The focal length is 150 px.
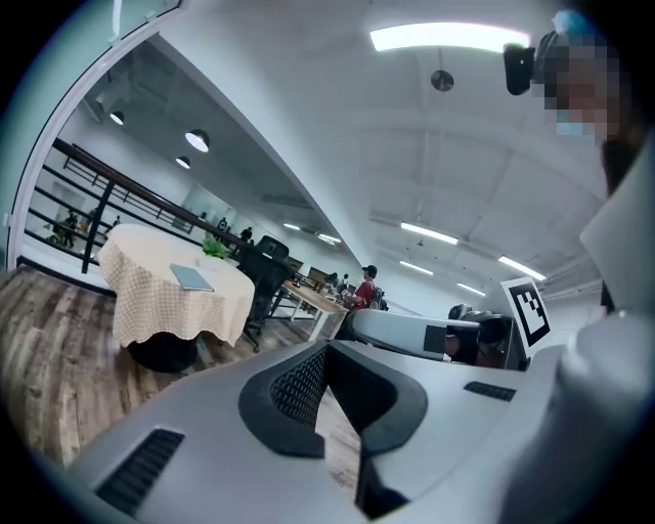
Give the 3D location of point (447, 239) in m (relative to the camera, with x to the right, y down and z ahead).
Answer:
(2.476, -0.475, 2.674)

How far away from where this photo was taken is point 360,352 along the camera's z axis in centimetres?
8.6

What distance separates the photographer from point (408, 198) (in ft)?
10.90

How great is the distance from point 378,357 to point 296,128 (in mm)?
2545

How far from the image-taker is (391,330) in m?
0.10

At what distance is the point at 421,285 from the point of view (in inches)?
213.31

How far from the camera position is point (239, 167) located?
510.2cm

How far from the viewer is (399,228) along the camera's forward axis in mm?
4336

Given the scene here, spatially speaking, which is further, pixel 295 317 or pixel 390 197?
pixel 390 197

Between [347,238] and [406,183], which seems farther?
[347,238]

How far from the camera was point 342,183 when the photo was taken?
9.734ft

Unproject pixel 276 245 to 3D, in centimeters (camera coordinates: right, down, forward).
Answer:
(-45.0, -16.4, 136.2)

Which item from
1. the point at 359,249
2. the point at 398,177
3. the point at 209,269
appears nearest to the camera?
the point at 209,269

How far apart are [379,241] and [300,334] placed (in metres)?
4.62

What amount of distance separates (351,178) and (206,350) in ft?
12.25

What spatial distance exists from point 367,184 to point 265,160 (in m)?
3.26

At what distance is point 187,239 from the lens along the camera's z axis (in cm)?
126.7
